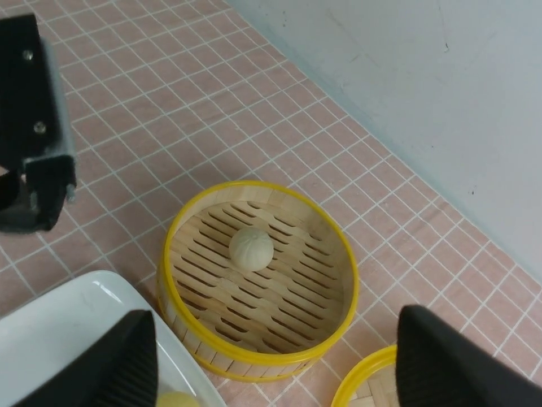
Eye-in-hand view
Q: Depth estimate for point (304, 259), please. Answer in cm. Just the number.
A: 62.8
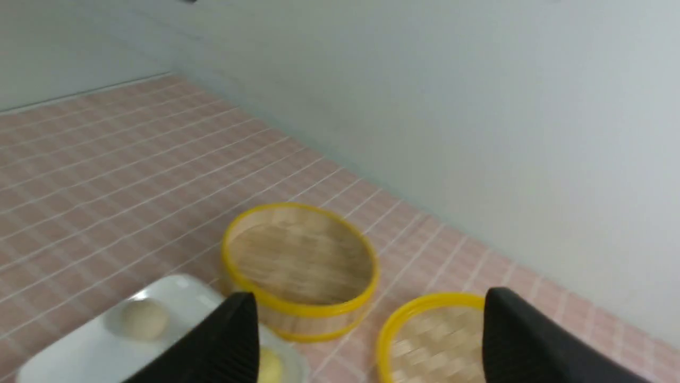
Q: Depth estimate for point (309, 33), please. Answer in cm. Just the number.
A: 95.2
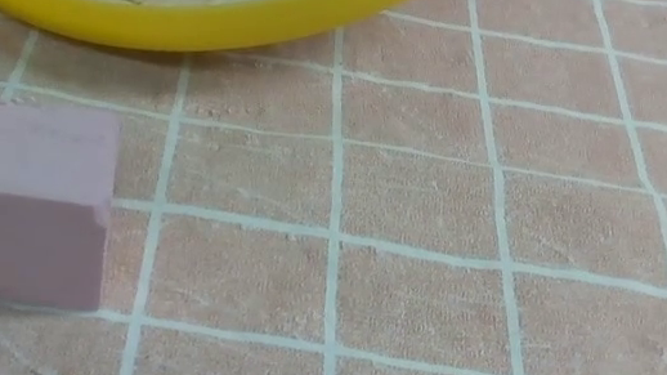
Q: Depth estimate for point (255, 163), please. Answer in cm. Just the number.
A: 33.7
